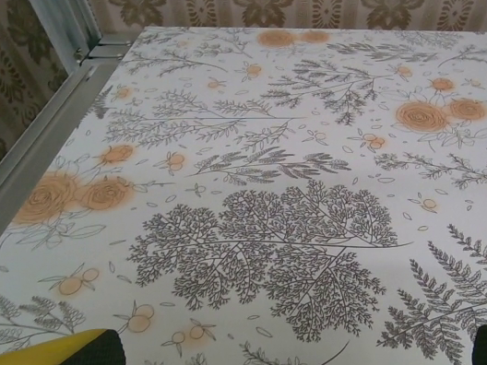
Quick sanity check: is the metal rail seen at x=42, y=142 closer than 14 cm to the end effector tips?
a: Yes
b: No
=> b
